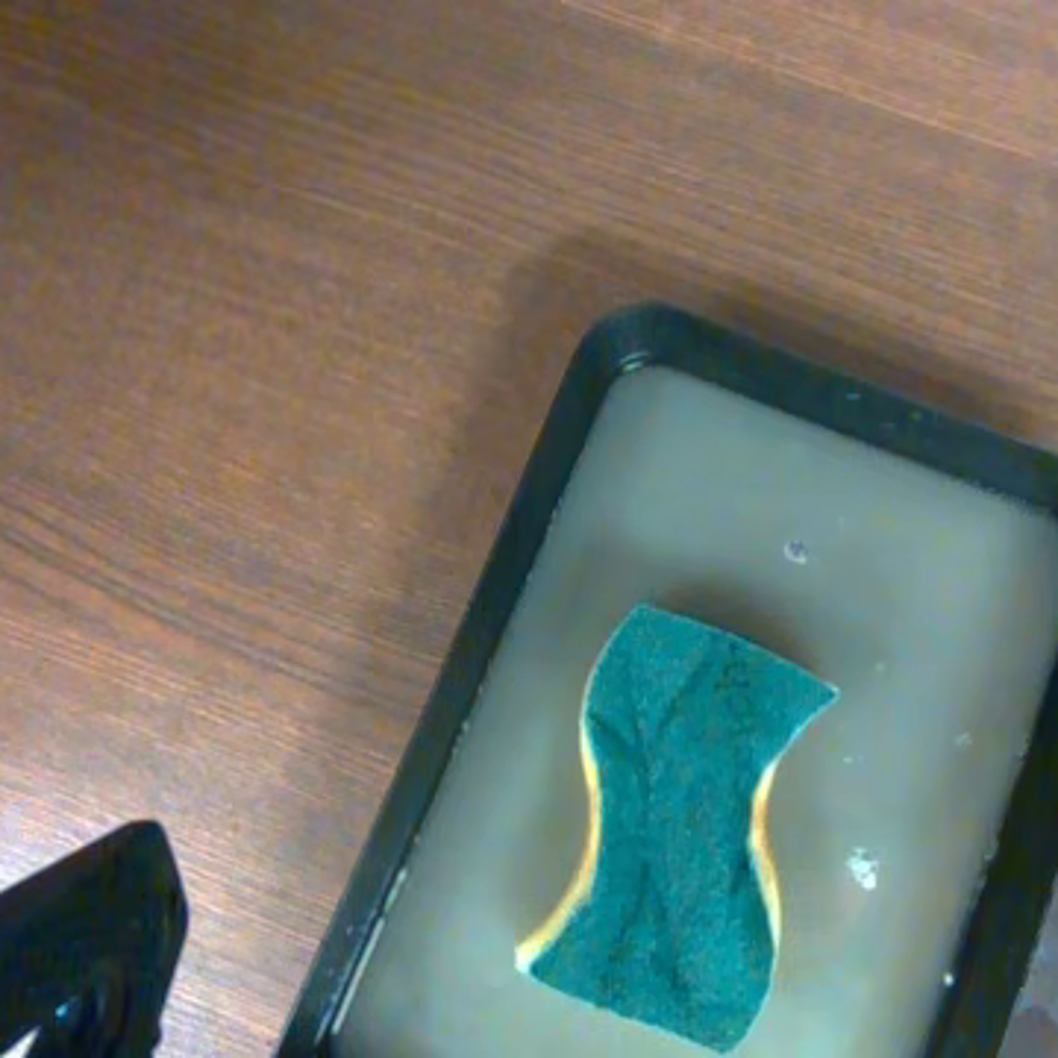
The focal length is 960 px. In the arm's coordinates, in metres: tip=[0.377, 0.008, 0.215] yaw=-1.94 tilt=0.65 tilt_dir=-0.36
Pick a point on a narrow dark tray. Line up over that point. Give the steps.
Narrow dark tray: at (645, 336)
Spot straight below the gripper: (658, 768)
Offset right in the picture ≈ -0.005 m
Offset up in the picture ≈ 0.138 m
Picture right, in the arm's axes = (cos(yaw), sin(yaw)) = (cos(-1.94), sin(-1.94)) = (-0.361, -0.933)
Picture up, in the arm's axes = (-sin(yaw), cos(yaw)) = (0.933, -0.361)
Move = offset right × picture right + offset up × picture up = -0.005 × (-0.361, -0.933) + 0.138 × (0.933, -0.361) = (0.131, -0.045) m
New position = tip + move = (0.377, 0.008) + (0.131, -0.045) = (0.508, -0.037) m
Length of the move = √(0.131² + (-0.045)²) = 0.139 m
Lined up to begin with (within 0.02 m)? 0.139 ≥ 0.02, so no
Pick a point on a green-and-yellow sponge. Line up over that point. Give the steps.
Green-and-yellow sponge: at (659, 936)
Spot straight below the gripper: (658, 768)
Offset right in the picture ≈ 0.001 m
Offset up in the picture ≈ -0.048 m
Picture right, in the arm's axes = (cos(yaw), sin(yaw)) = (cos(-1.94), sin(-1.94)) = (-0.361, -0.933)
Picture up, in the arm's axes = (-sin(yaw), cos(yaw)) = (0.933, -0.361)
Move = offset right × picture right + offset up × picture up = 0.001 × (-0.361, -0.933) + (-0.048) × (0.933, -0.361) = (-0.045, 0.016) m
New position = tip + move = (0.377, 0.008) + (-0.045, 0.016) = (0.332, 0.024) m
Length of the move = √((-0.045)² + 0.016²) = 0.048 m
Lined up to begin with (within 0.02 m)? 0.048 ≥ 0.02, so no
